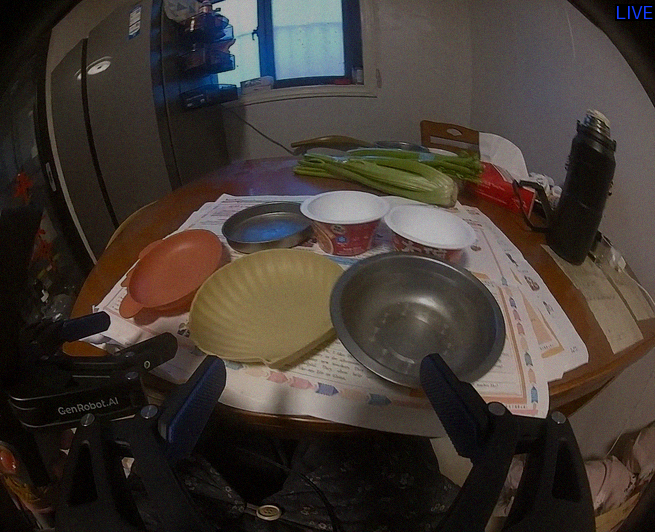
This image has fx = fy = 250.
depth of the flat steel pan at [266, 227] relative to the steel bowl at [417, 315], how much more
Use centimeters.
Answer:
14.3
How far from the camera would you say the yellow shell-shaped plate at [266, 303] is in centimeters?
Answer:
24.6
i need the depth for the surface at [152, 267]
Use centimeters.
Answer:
28.9
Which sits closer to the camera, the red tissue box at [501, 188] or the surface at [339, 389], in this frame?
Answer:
surface at [339, 389]
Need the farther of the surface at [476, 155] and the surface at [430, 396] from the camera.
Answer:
surface at [476, 155]
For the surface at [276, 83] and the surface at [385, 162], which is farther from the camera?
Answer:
surface at [276, 83]
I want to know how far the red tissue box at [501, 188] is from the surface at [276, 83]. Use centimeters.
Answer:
141.9
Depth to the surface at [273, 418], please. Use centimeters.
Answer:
16.3
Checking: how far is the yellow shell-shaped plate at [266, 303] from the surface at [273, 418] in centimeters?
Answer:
11.7
